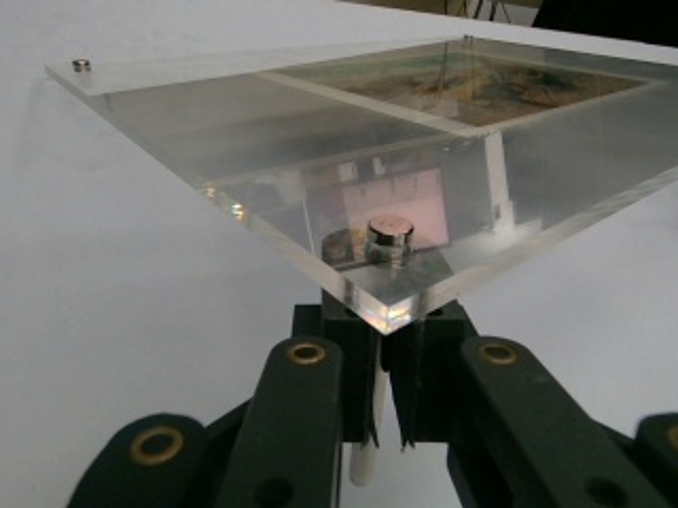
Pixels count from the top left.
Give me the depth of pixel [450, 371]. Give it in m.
0.077m
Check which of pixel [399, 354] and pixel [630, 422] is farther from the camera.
pixel [630, 422]
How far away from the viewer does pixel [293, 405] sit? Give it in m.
0.061m
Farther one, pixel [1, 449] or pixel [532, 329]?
pixel [532, 329]
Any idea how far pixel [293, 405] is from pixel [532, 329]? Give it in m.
0.164m
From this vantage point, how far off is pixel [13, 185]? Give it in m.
0.177m
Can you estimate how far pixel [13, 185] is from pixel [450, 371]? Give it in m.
0.185m
